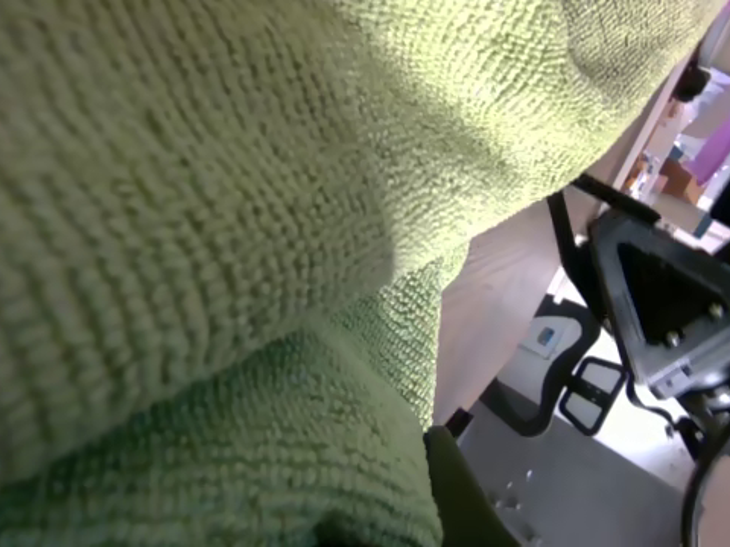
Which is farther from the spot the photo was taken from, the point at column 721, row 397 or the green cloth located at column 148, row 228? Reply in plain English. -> Between the point at column 721, row 397 and the green cloth located at column 148, row 228, the object deeper in the scene is the point at column 721, row 397.
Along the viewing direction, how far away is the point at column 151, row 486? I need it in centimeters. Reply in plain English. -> From where the picture was taken, the point at column 151, row 486 is about 6.3 centimeters away.
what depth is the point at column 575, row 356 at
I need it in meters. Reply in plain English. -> From the lens, the point at column 575, row 356 is about 1.700 meters away.
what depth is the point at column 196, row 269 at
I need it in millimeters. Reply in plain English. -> Looking through the camera, the point at column 196, row 269 is about 62 millimeters away.
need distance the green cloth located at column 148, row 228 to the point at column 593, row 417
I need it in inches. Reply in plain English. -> A string stretched from the green cloth located at column 148, row 228 to the point at column 593, row 417 would measure 73.9 inches.
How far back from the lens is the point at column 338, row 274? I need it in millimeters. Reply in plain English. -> The distance between the lens and the point at column 338, row 274 is 88 millimeters.
